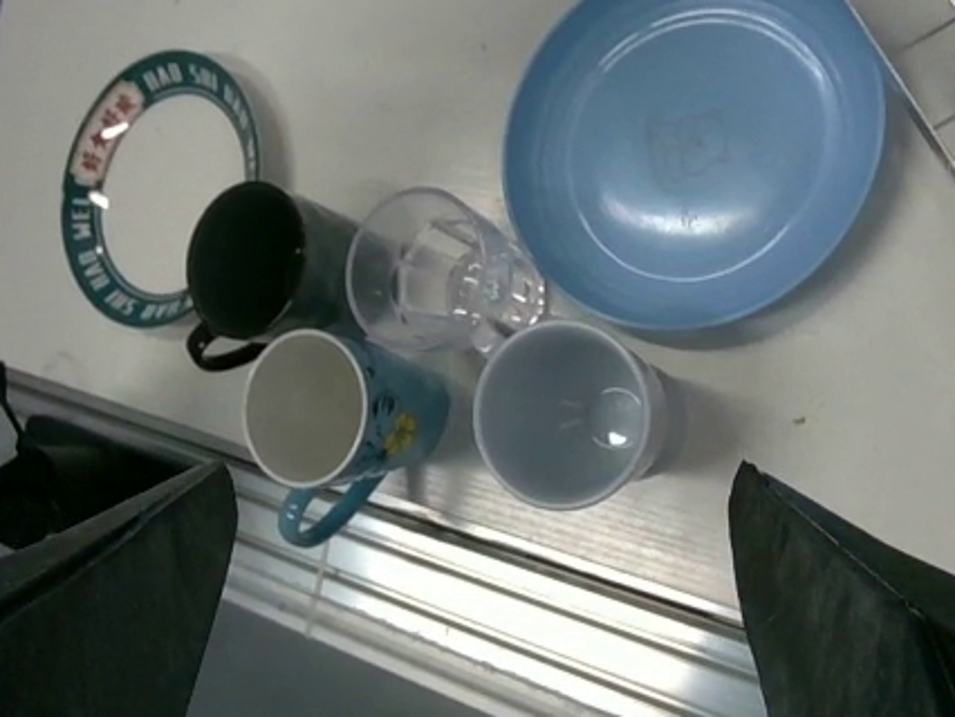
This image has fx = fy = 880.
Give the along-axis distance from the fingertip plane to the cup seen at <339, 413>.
~8.4 inches.
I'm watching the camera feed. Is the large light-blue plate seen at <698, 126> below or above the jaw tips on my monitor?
Above.
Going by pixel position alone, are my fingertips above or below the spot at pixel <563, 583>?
Above.
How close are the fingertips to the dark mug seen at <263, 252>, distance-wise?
~16.7 inches.
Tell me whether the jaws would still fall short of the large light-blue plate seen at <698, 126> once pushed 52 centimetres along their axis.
No.
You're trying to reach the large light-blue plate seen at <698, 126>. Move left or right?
Right.
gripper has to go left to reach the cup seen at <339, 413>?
Yes.
